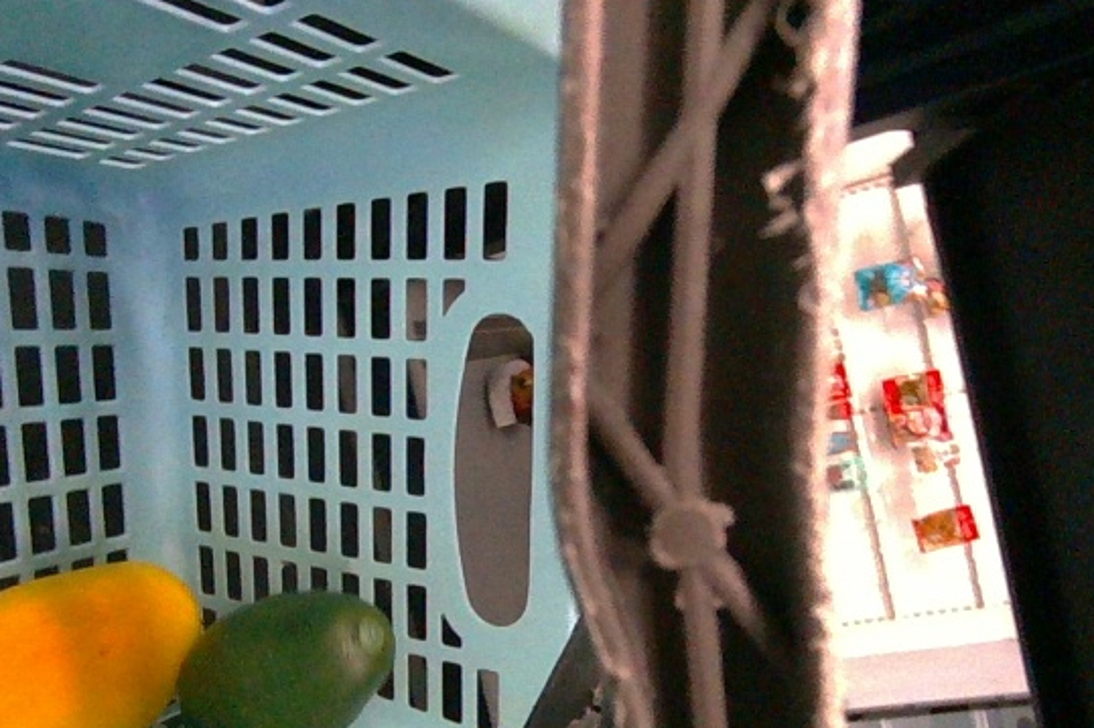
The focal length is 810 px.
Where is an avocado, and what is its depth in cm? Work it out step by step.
Position in the image: (285, 674)
Edges: (181, 711), (395, 640)
Apparent size = √((395 - 181)² + (711 - 640)²) = 225 px
Actual size ≈ 8.4 cm
Distance from the camera = focal length · actual size / apparent size = 810 · 8.4 / 225 = 30.2 cm
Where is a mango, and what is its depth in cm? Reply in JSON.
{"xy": [35, 686], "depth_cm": 26.5}
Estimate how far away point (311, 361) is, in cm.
30.4
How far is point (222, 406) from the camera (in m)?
0.33
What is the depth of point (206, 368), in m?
0.33
